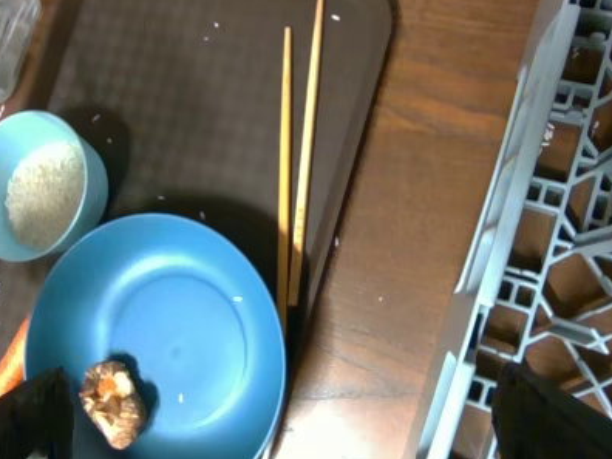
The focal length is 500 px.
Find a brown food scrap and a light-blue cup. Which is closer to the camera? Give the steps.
Brown food scrap: pixel (108, 394), depth ≈ 37.5 cm
Light-blue cup: pixel (30, 130), depth ≈ 42.1 cm
Compare the depths: 37.5 < 42.1
Closer: brown food scrap
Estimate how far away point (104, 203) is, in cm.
40.9
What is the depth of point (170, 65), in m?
0.420
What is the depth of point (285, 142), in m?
0.382
